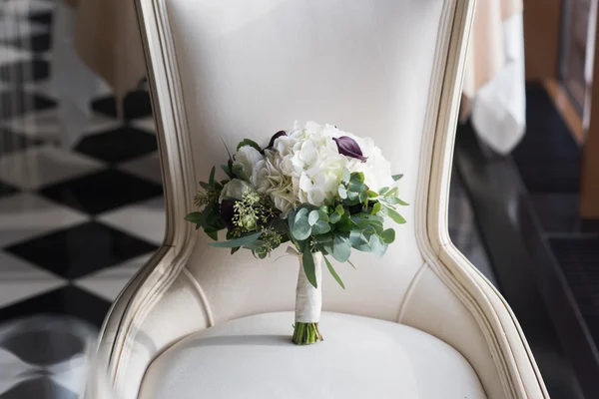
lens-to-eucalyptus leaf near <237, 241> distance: 171 centimetres
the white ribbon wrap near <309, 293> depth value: 181 centimetres
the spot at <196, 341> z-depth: 186 centimetres
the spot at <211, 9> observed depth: 190 centimetres
